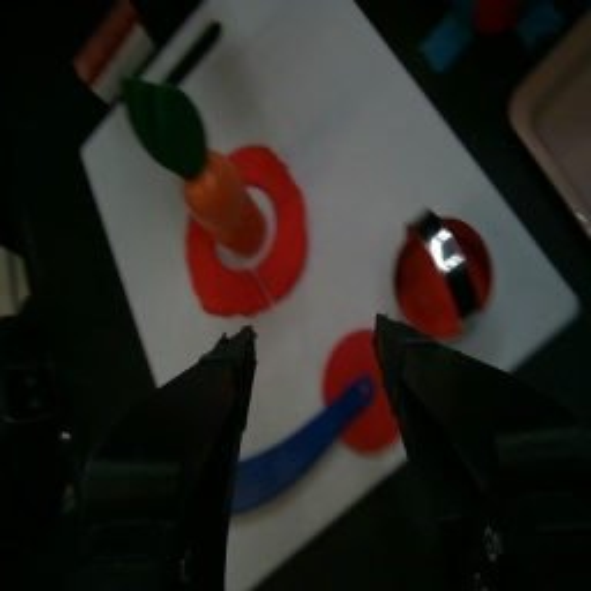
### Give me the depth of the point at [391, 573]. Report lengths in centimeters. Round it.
23 centimeters.

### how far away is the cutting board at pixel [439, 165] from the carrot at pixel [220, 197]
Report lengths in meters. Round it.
0.16 meters.

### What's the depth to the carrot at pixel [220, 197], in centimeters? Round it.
24 centimeters.

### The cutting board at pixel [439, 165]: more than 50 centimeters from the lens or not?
No.

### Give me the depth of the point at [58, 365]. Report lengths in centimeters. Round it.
37 centimeters.

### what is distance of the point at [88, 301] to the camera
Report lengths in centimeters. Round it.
37 centimeters.

